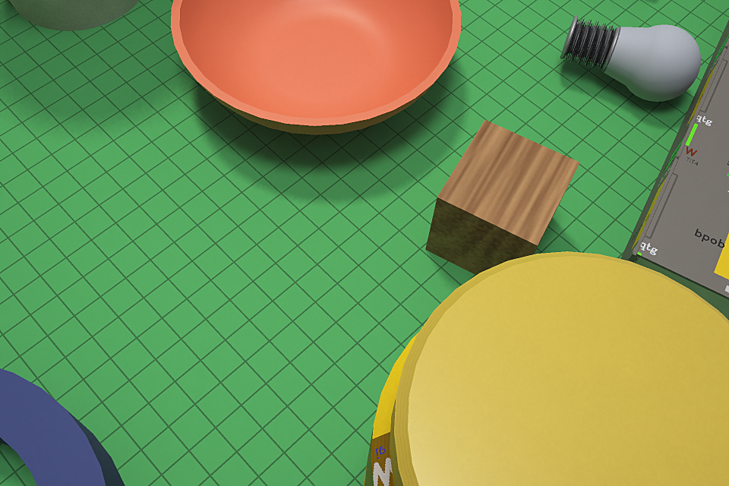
Q: What's the range from the camera to the bowl @ <316, 57>? Give it in inches. Digits only.
A: 10.9
Q: Which sits in front relative to the camera, the block @ <498, 200> or the bulb @ <638, 56>?
A: block
Q: The spot at pixel <588, 471> — depth? Give it in inches. Digits only.
A: 4.4
Q: Checking: how far is the spot at pixel <271, 11> from my camera right now? Give it in inches. Digits only.
A: 11.2
Q: Guess how far the spot at pixel <239, 267> is from the lens. Give it in inches. Digits only.
A: 9.3
Q: quick q: the spot at pixel <452, 1> farther from cam than the spot at pixel <198, 390>? Write 1 for yes and 0 for no.
A: 1
